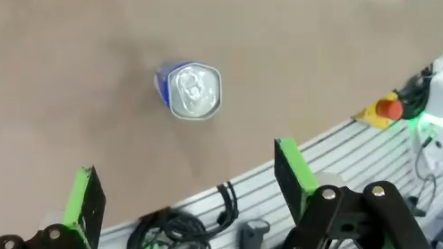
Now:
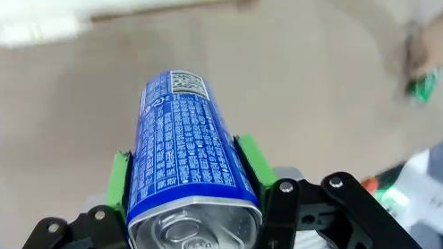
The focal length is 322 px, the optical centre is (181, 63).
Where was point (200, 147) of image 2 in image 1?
moved
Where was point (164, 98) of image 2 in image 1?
moved
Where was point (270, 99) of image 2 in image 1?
[209, 10]
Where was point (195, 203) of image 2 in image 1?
moved
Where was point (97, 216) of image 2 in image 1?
on the gripper
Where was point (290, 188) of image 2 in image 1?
on the gripper
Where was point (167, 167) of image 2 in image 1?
moved
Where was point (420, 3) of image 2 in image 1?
out of view
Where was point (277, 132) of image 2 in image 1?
[233, 48]
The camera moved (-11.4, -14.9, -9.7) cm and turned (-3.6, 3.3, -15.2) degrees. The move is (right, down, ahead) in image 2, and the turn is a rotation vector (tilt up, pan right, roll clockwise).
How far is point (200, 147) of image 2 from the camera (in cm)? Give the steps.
Same point in image 1: it moved, so can't triangulate
Depth ≈ 11.5 cm
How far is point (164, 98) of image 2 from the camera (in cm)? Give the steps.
Same point in image 1: it moved, so can't triangulate
Depth ≈ 15.8 cm
